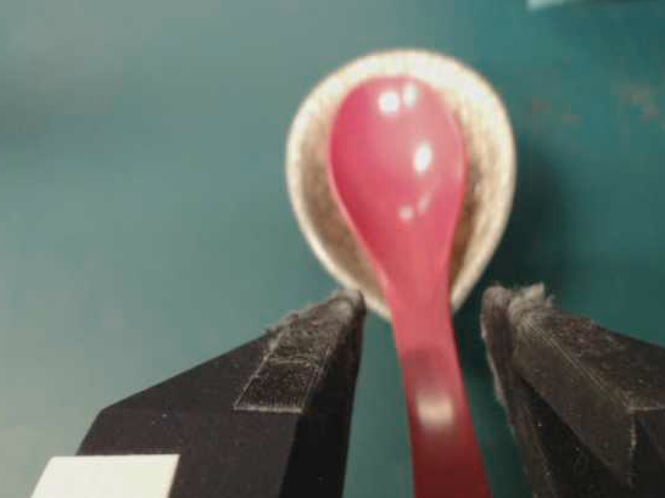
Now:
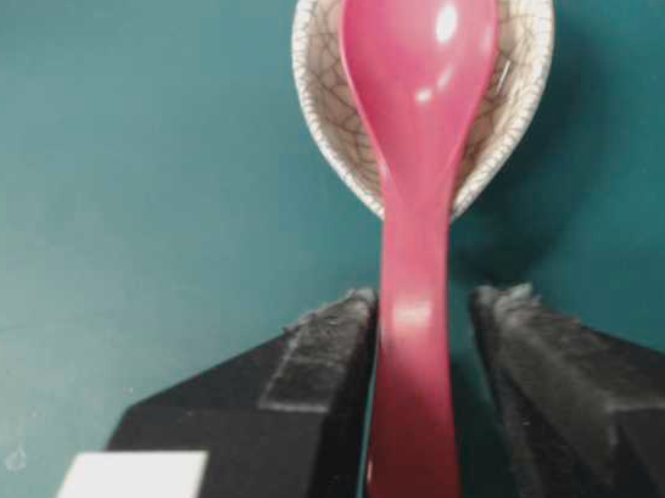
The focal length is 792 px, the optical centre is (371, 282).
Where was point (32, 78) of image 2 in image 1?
[66, 197]
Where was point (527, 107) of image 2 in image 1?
[498, 225]
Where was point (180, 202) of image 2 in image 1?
[194, 307]
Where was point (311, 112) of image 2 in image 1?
[310, 233]
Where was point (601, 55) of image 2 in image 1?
[567, 178]
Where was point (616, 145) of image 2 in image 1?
[582, 257]
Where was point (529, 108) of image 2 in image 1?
[499, 226]
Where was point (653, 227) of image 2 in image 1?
[615, 329]
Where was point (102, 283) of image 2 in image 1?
[122, 379]
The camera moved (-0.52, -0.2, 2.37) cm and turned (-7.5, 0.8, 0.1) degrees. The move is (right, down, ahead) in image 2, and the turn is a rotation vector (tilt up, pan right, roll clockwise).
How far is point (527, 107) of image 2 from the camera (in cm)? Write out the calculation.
In image 1: (498, 225)
Lens distortion: small
With the camera's turn undone = (498, 225) rotated by (7.5, -0.8, -0.1) degrees = (489, 119)
Parallax in x = 489 − 527 = -38 px
Pixels from centre = 489 − 371 = 118 px
Depth = (focal length × move right − pixels from centre × move ahead) ÷ parallax = (792 × (-0.52) − 118 × 2.37) ÷ (-38) = (-411.84 − 279.66) ÷ (-38) = -691.5 ÷ (-38) = 18.2 cm
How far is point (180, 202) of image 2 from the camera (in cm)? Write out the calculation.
In image 1: (194, 307)
Lens distortion: small
With the camera's turn undone = (194, 307) rotated by (7.5, -0.8, -0.1) degrees = (181, 203)
Parallax in x = 181 − 180 = 1 px, too small to triangulate
Estimated depth ≈ 21.4 cm
